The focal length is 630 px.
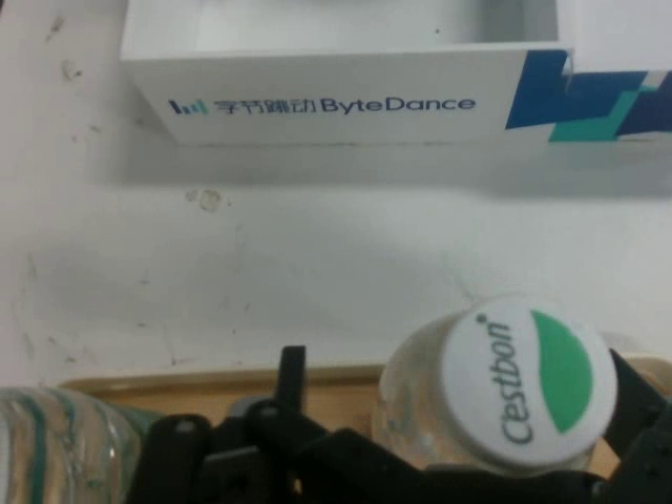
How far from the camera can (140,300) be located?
0.336 meters

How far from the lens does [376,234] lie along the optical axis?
13.13 inches

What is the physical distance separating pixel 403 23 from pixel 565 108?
0.377ft

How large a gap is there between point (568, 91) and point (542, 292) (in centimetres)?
9.6

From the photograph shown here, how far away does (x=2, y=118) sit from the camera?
38.3 cm

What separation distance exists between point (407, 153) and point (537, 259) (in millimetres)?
88

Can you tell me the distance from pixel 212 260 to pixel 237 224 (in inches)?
0.95

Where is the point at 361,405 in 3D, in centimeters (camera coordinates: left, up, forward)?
(-1.2, -7.4, 30.4)

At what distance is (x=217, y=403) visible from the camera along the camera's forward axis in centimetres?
31.3

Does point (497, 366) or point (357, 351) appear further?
point (357, 351)

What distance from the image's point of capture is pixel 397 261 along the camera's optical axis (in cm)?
32.7

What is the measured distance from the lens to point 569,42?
0.268 metres

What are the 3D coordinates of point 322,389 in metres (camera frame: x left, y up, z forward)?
(0.007, -0.067, 0.309)

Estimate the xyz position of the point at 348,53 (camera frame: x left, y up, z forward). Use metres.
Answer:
(-0.005, 0.086, 0.278)

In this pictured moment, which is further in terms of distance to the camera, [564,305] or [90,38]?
[90,38]

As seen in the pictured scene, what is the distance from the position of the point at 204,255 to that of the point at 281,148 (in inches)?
2.91

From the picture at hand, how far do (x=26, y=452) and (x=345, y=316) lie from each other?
17.7 centimetres

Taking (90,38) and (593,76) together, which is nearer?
(593,76)

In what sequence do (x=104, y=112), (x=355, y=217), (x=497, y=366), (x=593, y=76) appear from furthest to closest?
1. (x=104, y=112)
2. (x=355, y=217)
3. (x=593, y=76)
4. (x=497, y=366)

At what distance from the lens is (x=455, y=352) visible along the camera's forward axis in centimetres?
13.7

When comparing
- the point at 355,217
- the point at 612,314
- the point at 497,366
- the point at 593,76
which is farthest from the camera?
the point at 355,217

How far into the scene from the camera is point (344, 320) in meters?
0.321

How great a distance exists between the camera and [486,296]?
0.315 m
